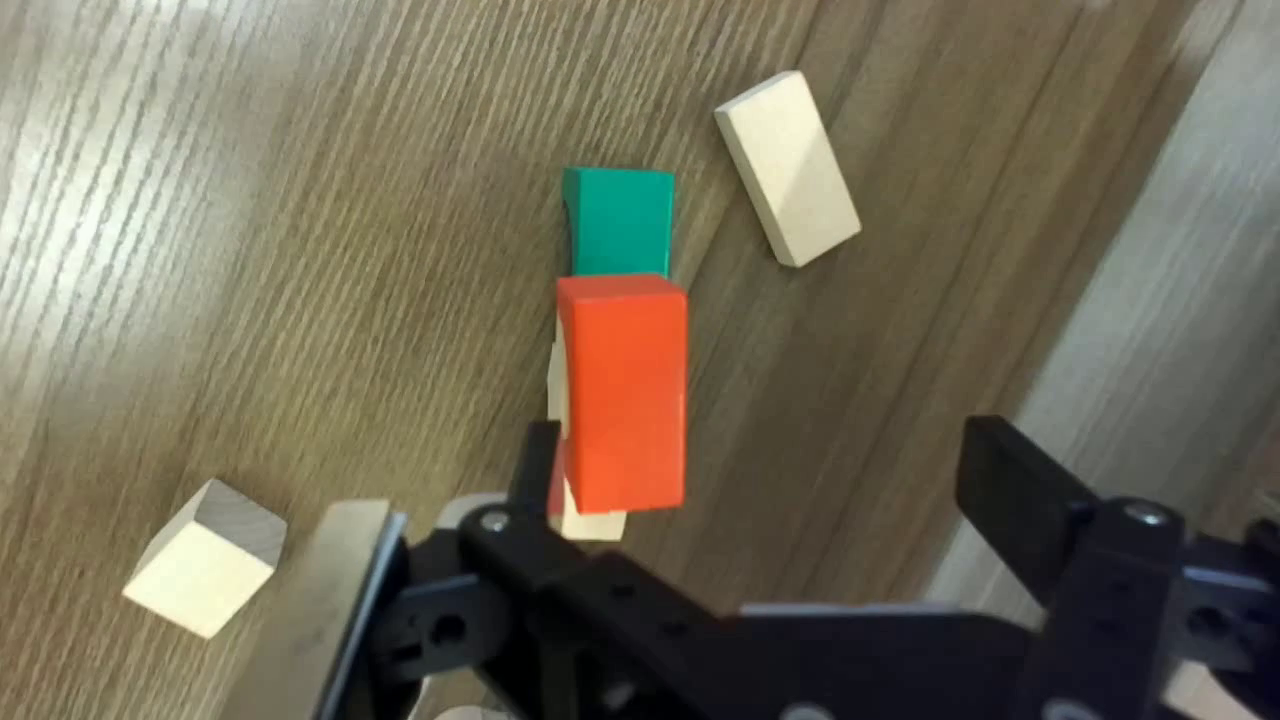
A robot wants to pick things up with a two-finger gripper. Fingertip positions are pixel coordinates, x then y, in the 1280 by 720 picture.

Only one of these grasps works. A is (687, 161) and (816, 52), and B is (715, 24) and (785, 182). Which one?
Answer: A

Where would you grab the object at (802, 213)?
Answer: [[720, 206], [843, 135]]

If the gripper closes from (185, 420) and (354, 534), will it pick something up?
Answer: No

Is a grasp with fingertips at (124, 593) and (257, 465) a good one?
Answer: Yes

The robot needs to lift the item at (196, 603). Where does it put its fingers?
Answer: [[133, 494], [290, 598]]

